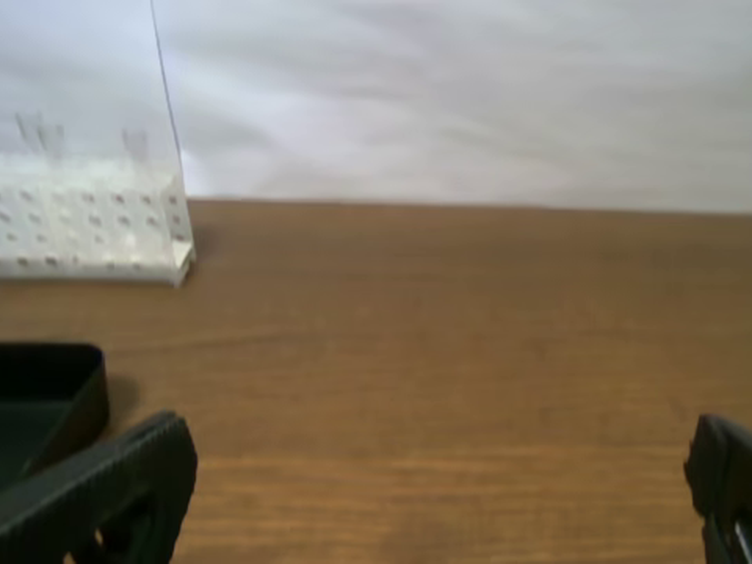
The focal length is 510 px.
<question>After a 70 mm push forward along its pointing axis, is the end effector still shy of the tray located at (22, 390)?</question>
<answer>Yes</answer>
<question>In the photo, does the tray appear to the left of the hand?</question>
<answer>Yes</answer>
